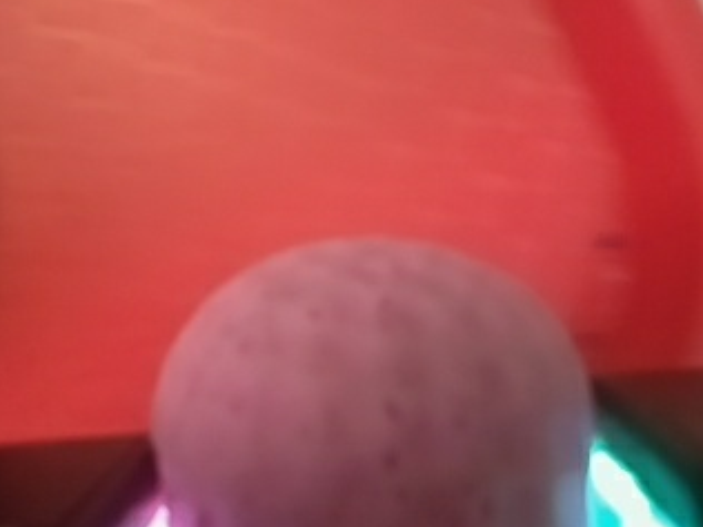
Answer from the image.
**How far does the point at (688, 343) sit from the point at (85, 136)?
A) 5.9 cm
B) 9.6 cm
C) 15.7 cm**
B

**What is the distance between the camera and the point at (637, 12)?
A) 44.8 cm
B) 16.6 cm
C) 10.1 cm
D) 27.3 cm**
C

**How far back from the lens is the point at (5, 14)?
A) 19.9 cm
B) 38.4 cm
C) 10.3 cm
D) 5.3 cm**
C

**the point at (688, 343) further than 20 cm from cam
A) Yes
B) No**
B

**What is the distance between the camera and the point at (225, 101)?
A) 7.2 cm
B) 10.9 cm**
B

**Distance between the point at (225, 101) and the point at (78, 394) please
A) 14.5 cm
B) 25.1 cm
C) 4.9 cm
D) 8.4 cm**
C

